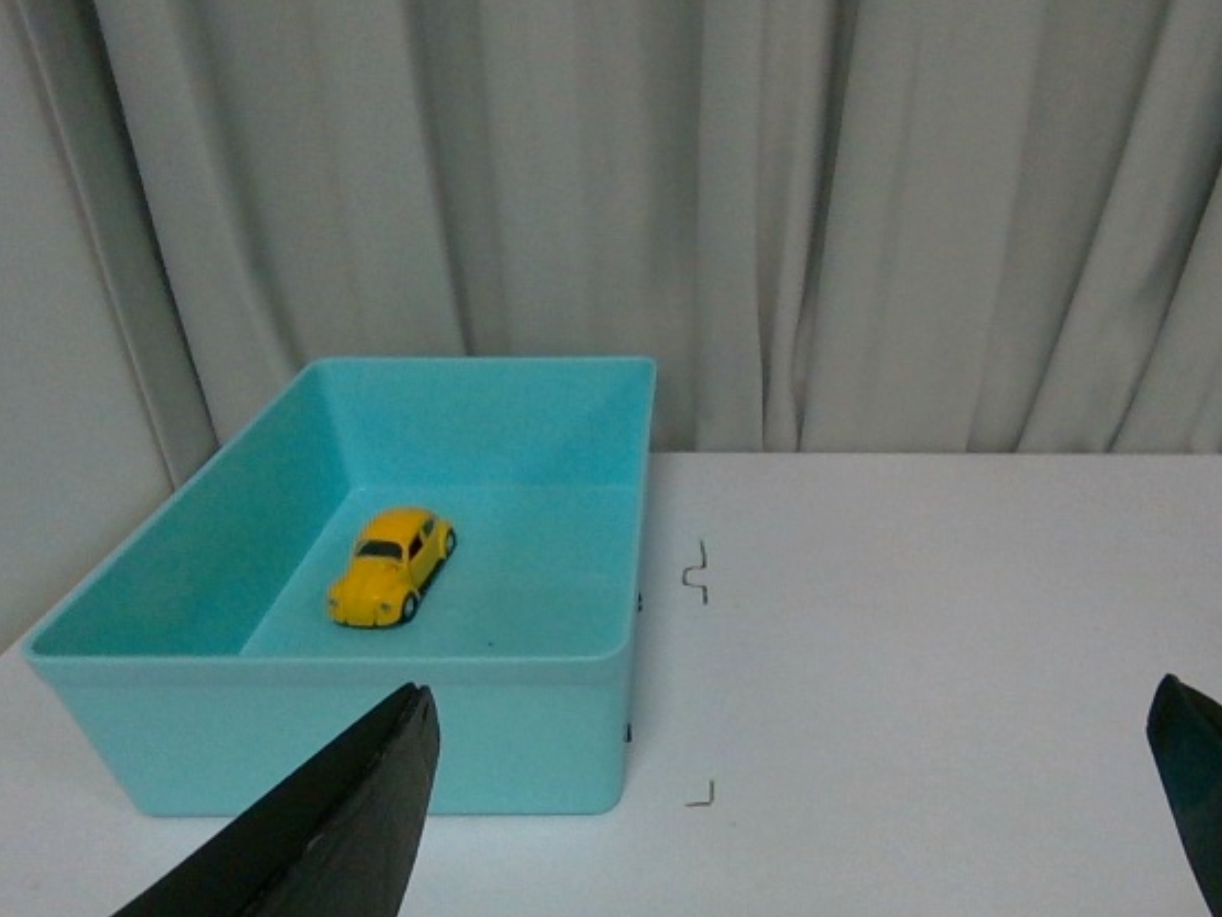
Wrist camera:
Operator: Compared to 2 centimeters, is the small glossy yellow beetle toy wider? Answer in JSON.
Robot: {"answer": true}
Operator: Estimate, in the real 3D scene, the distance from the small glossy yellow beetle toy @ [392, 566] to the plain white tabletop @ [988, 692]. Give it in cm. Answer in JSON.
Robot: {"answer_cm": 33.5}
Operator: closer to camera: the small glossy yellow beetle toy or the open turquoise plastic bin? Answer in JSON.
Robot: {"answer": "small glossy yellow beetle toy"}
